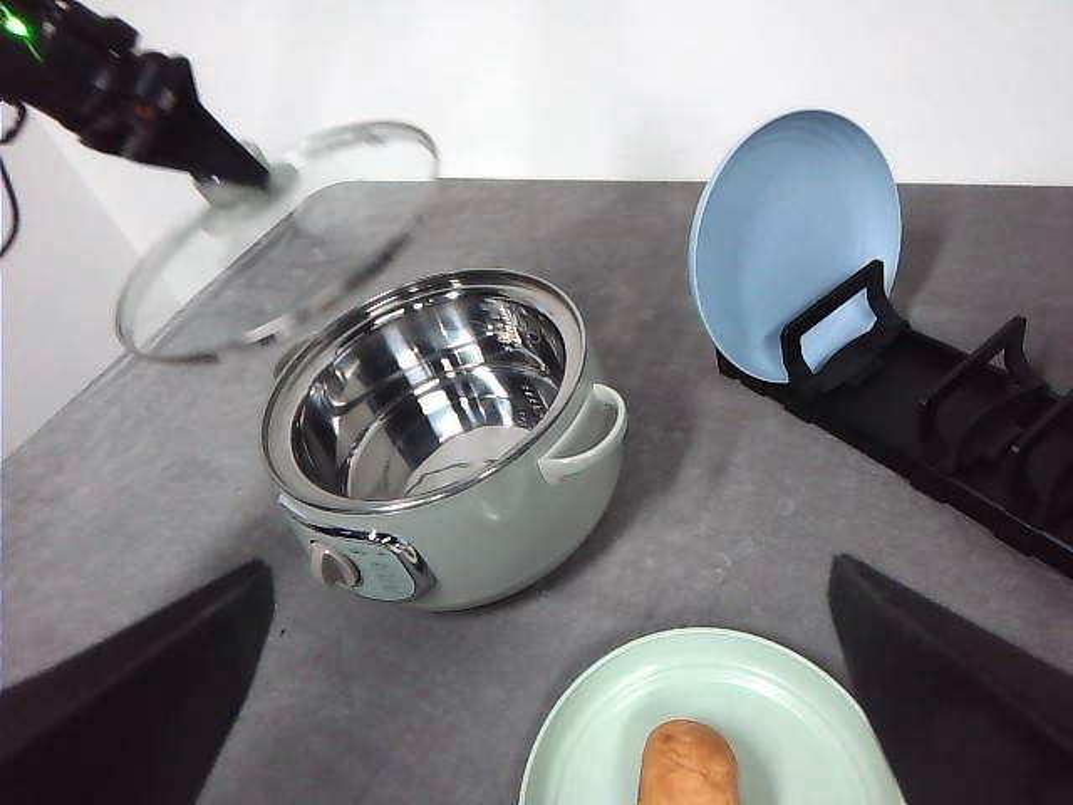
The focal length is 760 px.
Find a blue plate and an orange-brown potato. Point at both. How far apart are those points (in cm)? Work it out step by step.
Blue plate: pixel (798, 208), depth ≈ 58.5 cm
Orange-brown potato: pixel (688, 763), depth ≈ 38.8 cm
Difference across the image ≈ 35.4 cm
Depth difference = 58.5 - 38.8 = 19.7 cm
Distance = √(difference across the image² + depth difference²) = √(35.4² + 19.7²) = 40.5 cm
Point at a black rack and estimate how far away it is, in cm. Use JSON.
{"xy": [978, 431], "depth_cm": 52.0}
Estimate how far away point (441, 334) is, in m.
0.609
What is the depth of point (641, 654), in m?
0.467
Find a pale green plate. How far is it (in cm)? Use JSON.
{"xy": [798, 733], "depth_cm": 42.6}
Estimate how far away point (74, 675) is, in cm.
7.9
